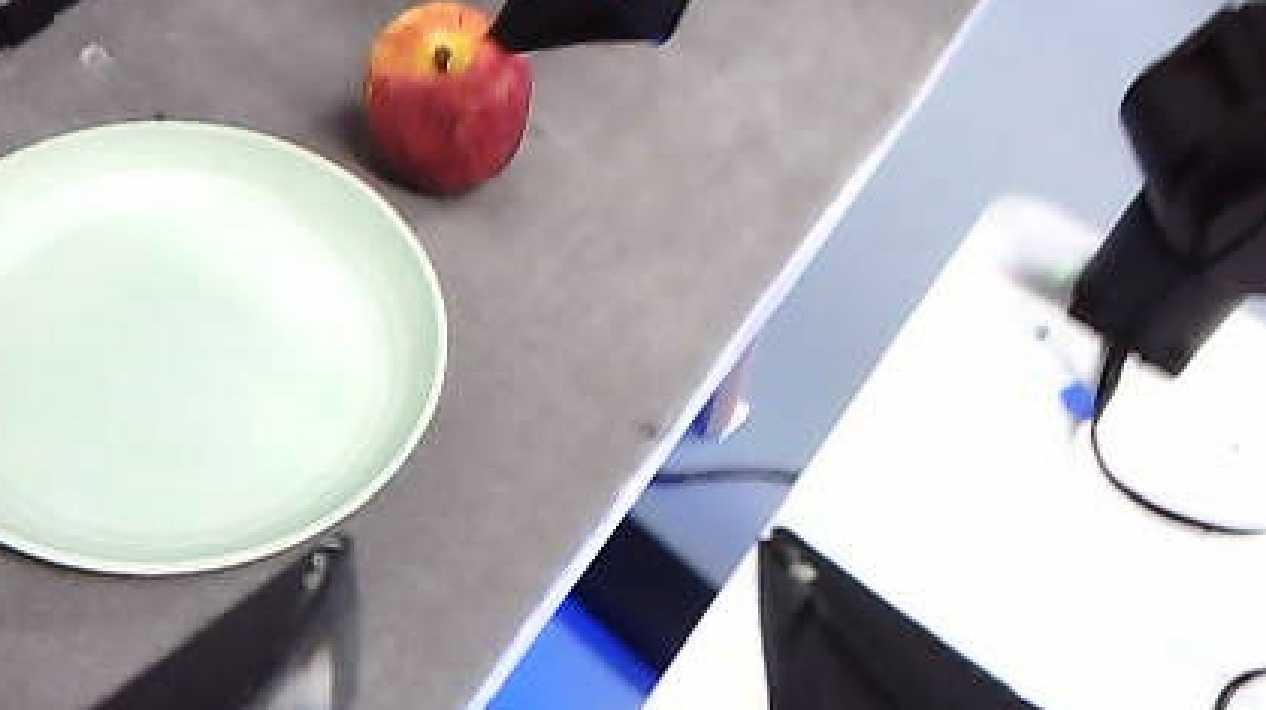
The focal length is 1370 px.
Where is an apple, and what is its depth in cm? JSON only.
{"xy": [448, 101], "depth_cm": 54.8}
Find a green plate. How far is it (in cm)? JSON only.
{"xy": [158, 336], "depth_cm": 51.2}
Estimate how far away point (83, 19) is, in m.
0.614
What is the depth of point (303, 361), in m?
0.519
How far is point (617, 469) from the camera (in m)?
0.525
